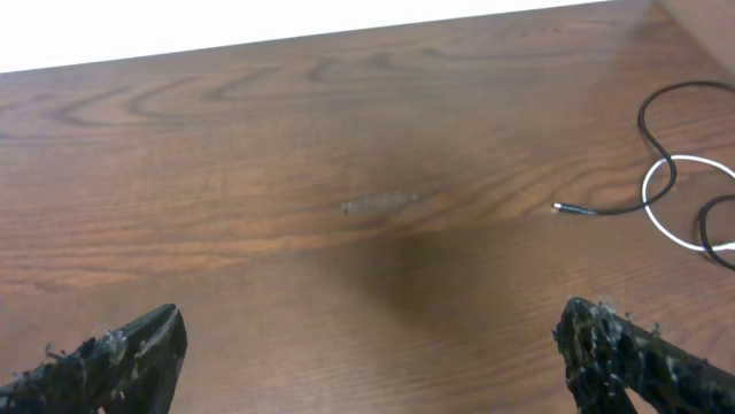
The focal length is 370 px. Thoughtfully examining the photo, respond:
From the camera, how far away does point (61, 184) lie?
0.422 metres

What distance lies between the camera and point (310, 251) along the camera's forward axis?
0.375 meters

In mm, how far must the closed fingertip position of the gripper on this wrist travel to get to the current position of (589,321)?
53

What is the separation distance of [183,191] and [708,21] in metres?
0.735

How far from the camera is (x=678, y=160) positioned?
0.425 m

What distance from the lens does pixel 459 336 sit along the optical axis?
33.0cm

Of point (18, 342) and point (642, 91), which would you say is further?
point (642, 91)

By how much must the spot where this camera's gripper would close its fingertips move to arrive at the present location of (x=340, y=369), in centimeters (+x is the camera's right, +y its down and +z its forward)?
(-2.0, 10.6, 22.3)

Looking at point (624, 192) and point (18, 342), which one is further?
point (624, 192)

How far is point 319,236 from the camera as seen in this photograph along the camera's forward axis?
1.257ft

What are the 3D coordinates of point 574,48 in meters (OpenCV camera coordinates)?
(0.302, -0.224, 0.530)

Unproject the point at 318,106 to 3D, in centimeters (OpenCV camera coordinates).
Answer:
(-5.8, -12.7, 47.9)

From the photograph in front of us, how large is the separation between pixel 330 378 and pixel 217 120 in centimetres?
33.7

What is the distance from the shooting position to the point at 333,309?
1.130 ft

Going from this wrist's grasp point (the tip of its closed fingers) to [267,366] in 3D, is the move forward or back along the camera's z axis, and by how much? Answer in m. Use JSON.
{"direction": "forward", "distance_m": 0.226}

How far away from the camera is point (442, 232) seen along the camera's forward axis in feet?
1.256

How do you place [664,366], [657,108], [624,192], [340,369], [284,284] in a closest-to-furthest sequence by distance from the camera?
1. [664,366]
2. [340,369]
3. [284,284]
4. [624,192]
5. [657,108]

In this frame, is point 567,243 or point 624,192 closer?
point 567,243

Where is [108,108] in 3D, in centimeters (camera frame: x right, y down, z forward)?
(-33.5, -12.7, 48.4)

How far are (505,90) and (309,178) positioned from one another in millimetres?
284

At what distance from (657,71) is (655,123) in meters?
0.103

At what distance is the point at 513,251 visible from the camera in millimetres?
371

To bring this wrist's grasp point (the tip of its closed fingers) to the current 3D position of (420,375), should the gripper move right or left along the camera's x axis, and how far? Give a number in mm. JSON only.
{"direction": "right", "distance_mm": 49}

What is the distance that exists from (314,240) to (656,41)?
0.567 metres

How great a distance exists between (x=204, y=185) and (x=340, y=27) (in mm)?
312

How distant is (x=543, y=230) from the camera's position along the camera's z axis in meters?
0.382

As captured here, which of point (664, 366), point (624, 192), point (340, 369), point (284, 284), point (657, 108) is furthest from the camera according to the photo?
point (657, 108)
